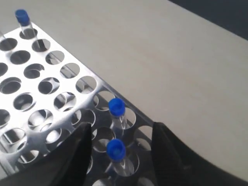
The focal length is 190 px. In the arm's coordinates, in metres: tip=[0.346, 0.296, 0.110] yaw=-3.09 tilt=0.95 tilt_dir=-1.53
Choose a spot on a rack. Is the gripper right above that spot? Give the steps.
Rack: at (74, 77)
Going straight down, the gripper lands at: (122, 139)
Error right in the image ≈ -0.050 m
Error up in the image ≈ 0.078 m
Image right, in the arm's axes = (cos(yaw), sin(yaw)) = (cos(-3.09), sin(-3.09)) = (-0.999, -0.052)
Image up, in the arm's axes = (-sin(yaw), cos(yaw)) = (0.052, -0.999)
Move = error right × image right + error up × image up = -0.050 × (-0.999, -0.052) + 0.078 × (0.052, -0.999) = (0.054, -0.075) m
New position = tip + move = (0.346, 0.296) + (0.054, -0.075) = (0.400, 0.221) m
Length of the move = √(0.054² + (-0.075)²) = 0.092 m
Lined up (within 0.02 m)? 0.092 ≥ 0.02, so no
